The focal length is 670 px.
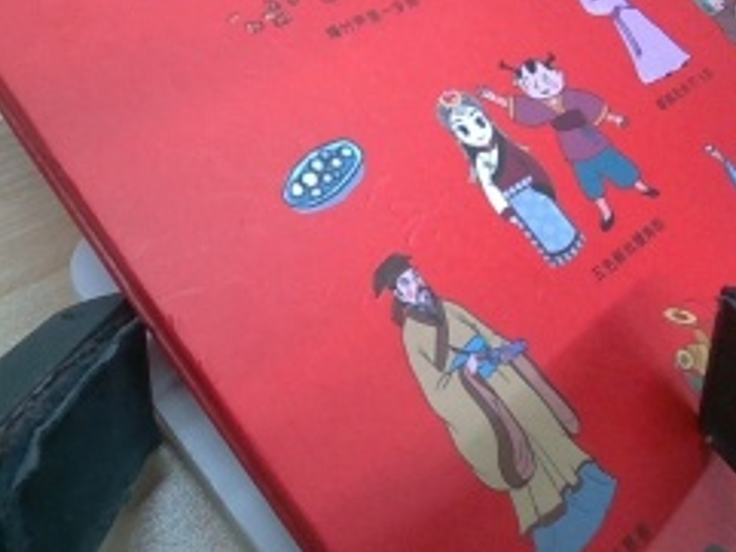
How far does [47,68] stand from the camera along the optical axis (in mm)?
82

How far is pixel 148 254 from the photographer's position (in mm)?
78

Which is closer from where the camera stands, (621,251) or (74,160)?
(74,160)

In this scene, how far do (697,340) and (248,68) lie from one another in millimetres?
77

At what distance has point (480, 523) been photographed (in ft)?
0.256

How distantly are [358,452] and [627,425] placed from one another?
0.126 feet

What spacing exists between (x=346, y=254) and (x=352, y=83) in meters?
0.027

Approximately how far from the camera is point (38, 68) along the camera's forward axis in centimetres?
8.2

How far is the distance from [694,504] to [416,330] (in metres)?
0.044

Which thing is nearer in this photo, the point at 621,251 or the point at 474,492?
the point at 474,492

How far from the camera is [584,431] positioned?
87 mm

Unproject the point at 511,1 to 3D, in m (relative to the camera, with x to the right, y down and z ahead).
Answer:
(0.025, -0.049, 0.118)

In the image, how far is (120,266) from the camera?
7.7cm

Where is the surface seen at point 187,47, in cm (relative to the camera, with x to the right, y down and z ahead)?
(-2.5, -3.1, 9.0)

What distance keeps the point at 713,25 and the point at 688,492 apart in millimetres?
105

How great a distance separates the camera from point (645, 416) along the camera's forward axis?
0.091 meters

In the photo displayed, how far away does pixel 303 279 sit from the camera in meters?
0.083

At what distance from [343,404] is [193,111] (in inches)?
1.68

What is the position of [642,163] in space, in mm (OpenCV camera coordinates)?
(46, -19, 112)

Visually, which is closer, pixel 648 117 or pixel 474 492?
pixel 474 492

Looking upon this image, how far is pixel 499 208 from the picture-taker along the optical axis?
0.097 meters
